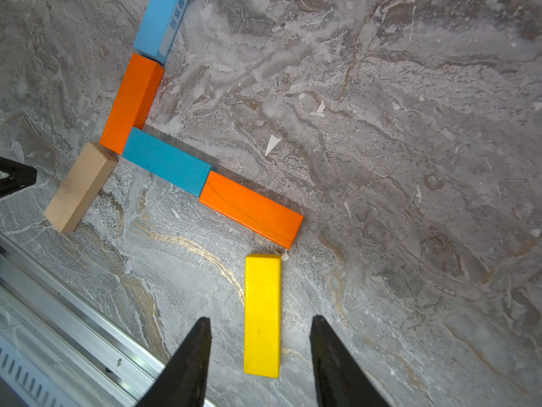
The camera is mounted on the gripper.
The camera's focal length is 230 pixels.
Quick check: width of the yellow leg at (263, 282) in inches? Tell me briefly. Probably around 1.2 in.
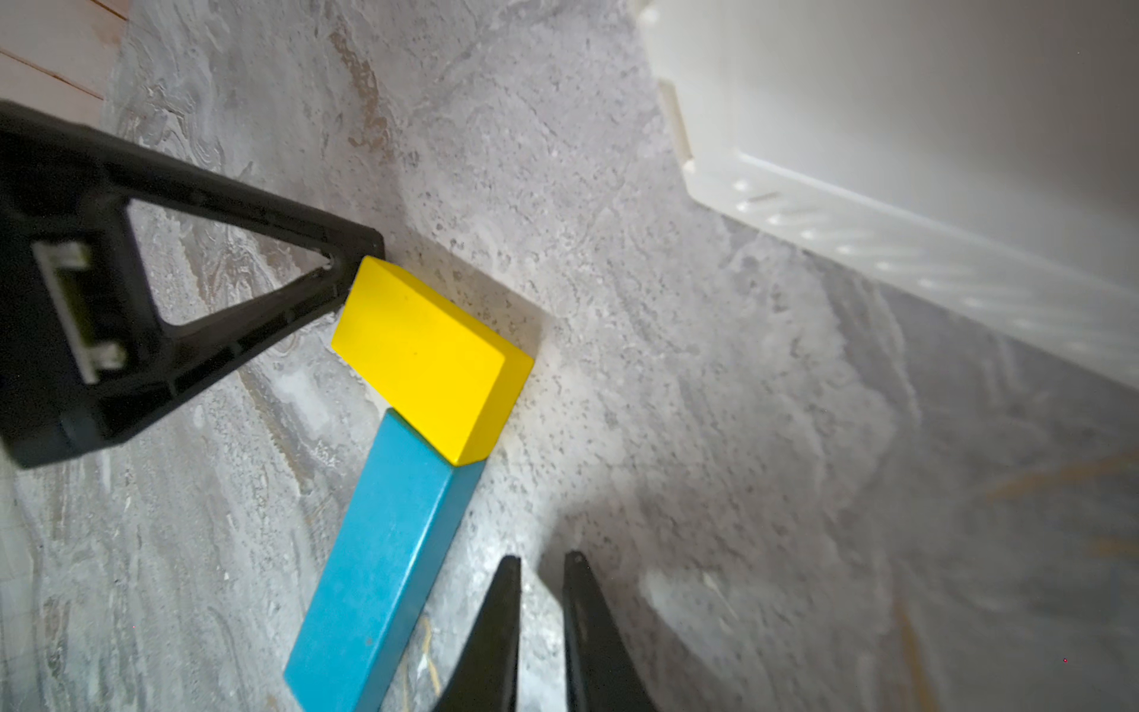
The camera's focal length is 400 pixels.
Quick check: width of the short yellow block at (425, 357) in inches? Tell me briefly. Probably around 1.2 in.
